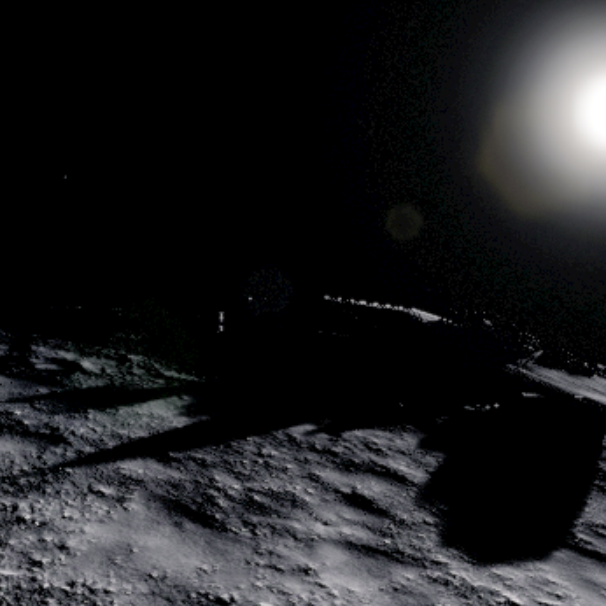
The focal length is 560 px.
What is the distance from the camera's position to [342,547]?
5264 mm

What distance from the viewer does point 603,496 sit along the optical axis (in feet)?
26.1

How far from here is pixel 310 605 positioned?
4.15 meters

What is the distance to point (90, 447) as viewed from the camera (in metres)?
6.75

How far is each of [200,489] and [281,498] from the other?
0.85 m

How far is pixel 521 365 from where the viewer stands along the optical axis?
1792cm

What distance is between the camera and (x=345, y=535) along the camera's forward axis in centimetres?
558

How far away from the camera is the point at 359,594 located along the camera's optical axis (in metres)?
4.40

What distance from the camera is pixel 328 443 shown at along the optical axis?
820cm

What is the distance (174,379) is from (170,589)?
6270 millimetres

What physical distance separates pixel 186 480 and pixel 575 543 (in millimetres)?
4327

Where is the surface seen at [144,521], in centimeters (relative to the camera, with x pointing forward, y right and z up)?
(524, -135, -189)

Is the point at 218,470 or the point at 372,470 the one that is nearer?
the point at 218,470

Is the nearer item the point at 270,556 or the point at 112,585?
the point at 112,585

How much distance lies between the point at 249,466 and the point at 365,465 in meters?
1.62

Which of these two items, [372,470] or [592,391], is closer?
[372,470]

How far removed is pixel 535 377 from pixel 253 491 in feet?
41.1

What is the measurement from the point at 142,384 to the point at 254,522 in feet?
15.2

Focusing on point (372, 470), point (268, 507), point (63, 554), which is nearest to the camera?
point (63, 554)

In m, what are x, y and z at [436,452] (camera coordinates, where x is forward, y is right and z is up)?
(8.87, 2.14, -2.32)

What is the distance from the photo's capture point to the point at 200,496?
5.98 metres

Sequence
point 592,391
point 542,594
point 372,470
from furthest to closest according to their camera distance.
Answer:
point 592,391, point 372,470, point 542,594

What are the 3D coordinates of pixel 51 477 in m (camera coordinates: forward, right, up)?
(5.89, -2.42, -1.68)
